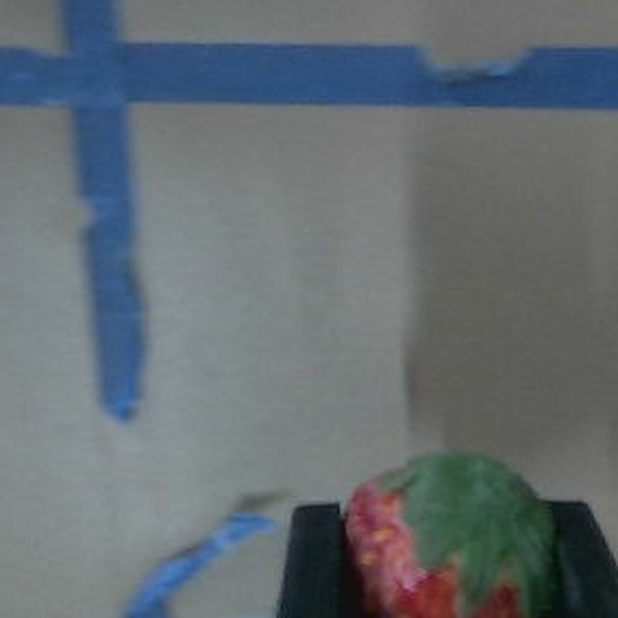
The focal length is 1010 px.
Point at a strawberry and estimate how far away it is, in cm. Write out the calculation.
Position in the image: (451, 536)
Endpoints: (353, 580), (553, 571)
Size in the image = √((553 - 353)² + (580 - 571)²) = 200 px
Physical size ≈ 2.7 cm
Distance from the camera = focal length × physical size / size in the image = 1010 × 2.7 / 200 = 13.6 cm
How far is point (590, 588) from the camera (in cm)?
13.0
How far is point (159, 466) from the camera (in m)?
0.185
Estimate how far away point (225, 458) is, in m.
0.183
